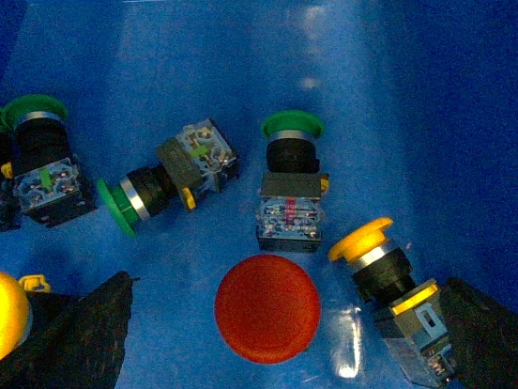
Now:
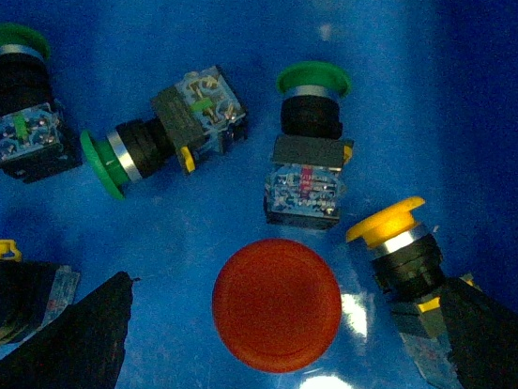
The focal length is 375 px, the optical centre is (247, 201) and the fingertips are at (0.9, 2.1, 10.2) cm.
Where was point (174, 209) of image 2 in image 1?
[178, 242]
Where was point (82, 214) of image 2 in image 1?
[98, 251]
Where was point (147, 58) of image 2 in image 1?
[150, 116]
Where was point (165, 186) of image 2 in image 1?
[170, 223]
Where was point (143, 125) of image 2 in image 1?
[149, 171]
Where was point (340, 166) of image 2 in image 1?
[319, 196]
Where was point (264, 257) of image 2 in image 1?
[256, 268]
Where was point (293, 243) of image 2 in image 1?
[281, 258]
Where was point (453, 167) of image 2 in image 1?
[419, 193]
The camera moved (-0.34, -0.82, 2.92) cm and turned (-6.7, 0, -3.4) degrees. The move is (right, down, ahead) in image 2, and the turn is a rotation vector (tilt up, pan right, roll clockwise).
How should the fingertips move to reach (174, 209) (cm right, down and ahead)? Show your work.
Match in image 1: (178, 242)
Lens distortion: small
Corrected for the turn = (178, 242) rotated by (6.7, 0, 3.4) degrees = (177, 194)
Parallax in y = 194 - 209 = -15 px
Pixels from centre = 194 - 201 = -7 px
Depth = (focal length * move down - pixels from centre * move ahead) / parallax = (375 * (-0.82) - (-7) * 2.92) / (-15) = (-307.5 - (-20.44)) / (-15) = -287.06 / (-15) = 19.1 cm
Right of the camera = (x - centre x) * depth / focal length = (174 - 247) * 19.1 / 375 = -3.7 cm
Down from the camera = (y - centre y) * depth / focal length = (209 - 201) * 19.1 / 375 = 0.4 cm
From the fingertips = (right, down, depth) - fingertips = (-3.7, 0.4, 19.1) - (0.9, 2.1, 10.2) = (-4.6, -1.7, 8.9) cm
Between the fingers? no
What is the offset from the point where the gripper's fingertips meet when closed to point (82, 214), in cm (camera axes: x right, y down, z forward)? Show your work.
Match in image 1: (98, 251)
Lens distortion: small
Corrected for the turn = (98, 251) rotated by (6.7, 0, 3.4) degrees = (98, 198)
Parallax in x = 98 - 82 = 16 px
Pixels from centre = 98 - 247 = -149 px
Depth = (focal length * move right - pixels from centre * move ahead) / parallax = (375 * (-0.34) - (-149) * 2.92) / 16 = (-127.5 - (-435.08)) / 16 = 307.58 / 16 = 19.2 cm
Right of the camera = (x - centre x) * depth / focal length = (82 - 247) * 19.2 / 375 = -8.4 cm
Down from the camera = (y - centre y) * depth / focal length = (214 - 201) * 19.2 / 375 = 0.7 cm
From the fingertips = (right, down, depth) - fingertips = (-8.4, 0.7, 19.2) - (0.9, 2.1, 10.2) = (-9.3, -1.4, 9.0) cm
Between the fingers? no
